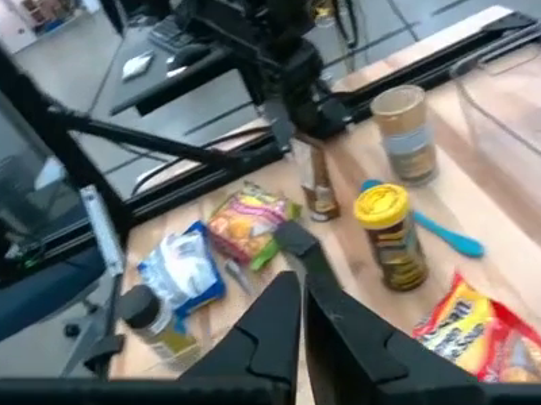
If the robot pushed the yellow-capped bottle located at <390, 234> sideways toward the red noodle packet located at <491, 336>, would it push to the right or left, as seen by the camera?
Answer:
right
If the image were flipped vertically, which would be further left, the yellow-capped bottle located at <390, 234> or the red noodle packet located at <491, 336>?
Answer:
the yellow-capped bottle
